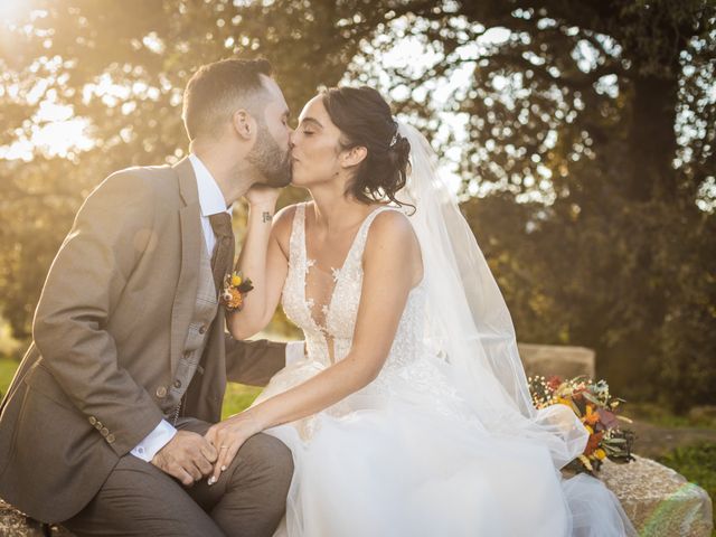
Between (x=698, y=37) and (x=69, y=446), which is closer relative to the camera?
(x=69, y=446)

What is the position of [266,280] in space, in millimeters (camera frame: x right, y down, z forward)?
(-493, 64, 4012)

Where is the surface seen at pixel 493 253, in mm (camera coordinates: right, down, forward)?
(1653, -184, 9023)

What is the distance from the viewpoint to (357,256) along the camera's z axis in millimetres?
3697

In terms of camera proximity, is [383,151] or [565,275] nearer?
[383,151]

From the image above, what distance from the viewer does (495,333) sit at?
3.95 metres

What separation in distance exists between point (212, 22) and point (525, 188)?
4170 millimetres

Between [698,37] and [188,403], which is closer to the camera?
[188,403]

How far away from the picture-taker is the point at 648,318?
911cm

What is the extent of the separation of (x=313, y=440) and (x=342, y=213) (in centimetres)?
134

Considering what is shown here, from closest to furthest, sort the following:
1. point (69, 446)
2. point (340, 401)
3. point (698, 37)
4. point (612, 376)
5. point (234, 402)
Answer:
point (69, 446), point (340, 401), point (698, 37), point (234, 402), point (612, 376)

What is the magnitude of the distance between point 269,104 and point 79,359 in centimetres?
155

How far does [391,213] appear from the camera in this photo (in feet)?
12.1

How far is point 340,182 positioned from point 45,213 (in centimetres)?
816

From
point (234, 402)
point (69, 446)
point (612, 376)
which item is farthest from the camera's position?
point (612, 376)

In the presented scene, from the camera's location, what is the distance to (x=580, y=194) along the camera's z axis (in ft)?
29.6

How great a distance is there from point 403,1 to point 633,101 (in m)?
3.24

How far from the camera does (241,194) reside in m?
3.58

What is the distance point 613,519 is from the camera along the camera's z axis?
329 centimetres

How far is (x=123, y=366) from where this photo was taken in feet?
9.82

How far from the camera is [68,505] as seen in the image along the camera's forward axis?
9.02 ft

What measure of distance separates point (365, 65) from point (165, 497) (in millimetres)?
5947

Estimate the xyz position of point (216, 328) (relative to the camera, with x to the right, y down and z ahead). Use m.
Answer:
(-0.66, 0.28, 3.47)
